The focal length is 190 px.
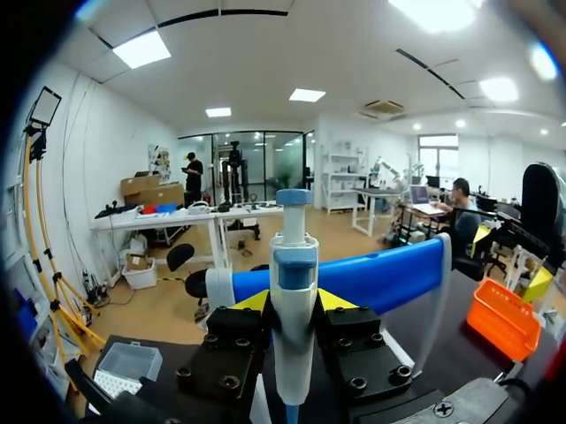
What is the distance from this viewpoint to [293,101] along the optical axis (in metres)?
3.455

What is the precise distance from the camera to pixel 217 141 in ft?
16.649

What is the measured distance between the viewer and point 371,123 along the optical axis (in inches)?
177.65

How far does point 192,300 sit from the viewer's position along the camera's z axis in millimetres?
1468

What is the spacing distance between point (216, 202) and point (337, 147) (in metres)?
3.866

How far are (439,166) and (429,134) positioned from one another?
109.9 centimetres

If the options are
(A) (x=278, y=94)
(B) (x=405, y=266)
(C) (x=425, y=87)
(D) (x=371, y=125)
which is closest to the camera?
(B) (x=405, y=266)

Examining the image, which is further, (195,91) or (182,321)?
(195,91)

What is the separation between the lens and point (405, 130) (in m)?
4.505

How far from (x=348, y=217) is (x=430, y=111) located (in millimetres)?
3204

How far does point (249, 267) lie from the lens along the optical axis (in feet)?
6.988

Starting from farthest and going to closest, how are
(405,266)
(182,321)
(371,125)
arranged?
1. (371,125)
2. (182,321)
3. (405,266)

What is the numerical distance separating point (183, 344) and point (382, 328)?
44.9cm

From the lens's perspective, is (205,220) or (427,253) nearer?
(427,253)

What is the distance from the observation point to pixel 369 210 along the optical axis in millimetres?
4695

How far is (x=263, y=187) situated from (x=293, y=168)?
44.94 inches

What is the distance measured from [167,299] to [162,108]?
3.703 metres

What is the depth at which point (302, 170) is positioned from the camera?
5.911 m

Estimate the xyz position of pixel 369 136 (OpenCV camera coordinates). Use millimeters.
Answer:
(2153, -2374, 4575)

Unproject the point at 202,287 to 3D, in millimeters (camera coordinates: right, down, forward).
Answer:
(-629, 464, 1144)

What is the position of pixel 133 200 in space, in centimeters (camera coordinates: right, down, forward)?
(-251.0, -31.7, 215.7)

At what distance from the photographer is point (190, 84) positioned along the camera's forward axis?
2.095 m

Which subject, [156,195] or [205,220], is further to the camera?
[156,195]
